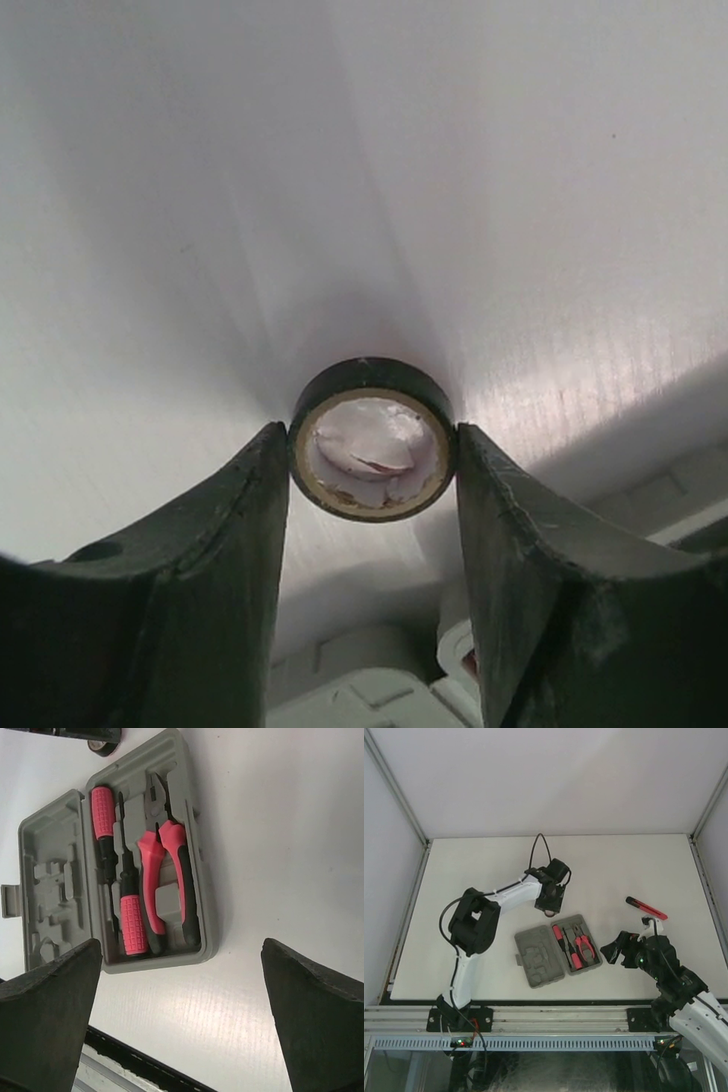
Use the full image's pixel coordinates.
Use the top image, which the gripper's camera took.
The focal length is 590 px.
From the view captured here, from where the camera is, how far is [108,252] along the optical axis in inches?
5.42

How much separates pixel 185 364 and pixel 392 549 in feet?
0.27

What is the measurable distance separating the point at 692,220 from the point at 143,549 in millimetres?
129

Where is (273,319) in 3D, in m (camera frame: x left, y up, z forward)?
(0.022, 0.011, 0.144)

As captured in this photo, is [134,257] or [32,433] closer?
[134,257]

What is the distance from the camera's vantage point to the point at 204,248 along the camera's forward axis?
13.7 centimetres

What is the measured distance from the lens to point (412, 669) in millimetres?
171

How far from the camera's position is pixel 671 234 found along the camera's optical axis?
13.2 centimetres

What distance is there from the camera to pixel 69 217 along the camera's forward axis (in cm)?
13.4

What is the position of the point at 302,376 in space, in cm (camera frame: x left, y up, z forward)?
(1.6, -0.3, 15.1)

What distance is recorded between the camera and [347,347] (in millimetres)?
147

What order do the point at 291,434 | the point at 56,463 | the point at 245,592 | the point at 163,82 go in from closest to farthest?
the point at 245,592 < the point at 163,82 < the point at 291,434 < the point at 56,463

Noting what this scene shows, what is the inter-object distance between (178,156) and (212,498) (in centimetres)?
7.5

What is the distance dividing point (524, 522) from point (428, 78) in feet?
0.29

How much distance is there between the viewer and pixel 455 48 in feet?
0.38

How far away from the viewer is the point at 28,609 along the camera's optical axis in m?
0.04
